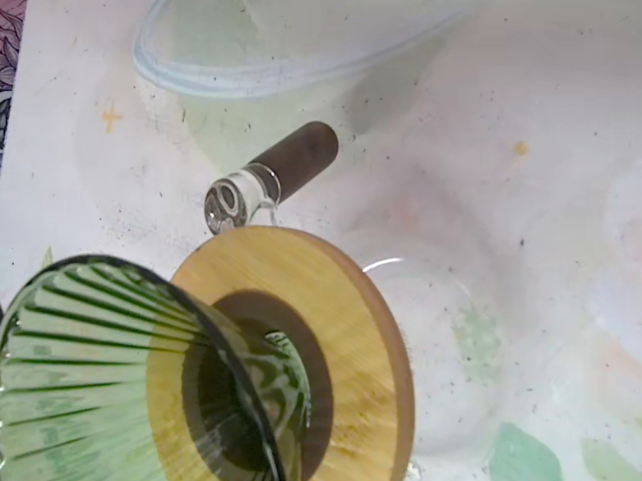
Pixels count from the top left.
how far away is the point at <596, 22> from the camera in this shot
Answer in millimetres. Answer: 239
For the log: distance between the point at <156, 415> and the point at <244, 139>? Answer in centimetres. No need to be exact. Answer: 20
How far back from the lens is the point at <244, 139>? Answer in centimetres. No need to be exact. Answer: 34
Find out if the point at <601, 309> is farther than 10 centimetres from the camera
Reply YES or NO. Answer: YES
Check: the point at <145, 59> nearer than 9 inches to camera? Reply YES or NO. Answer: NO
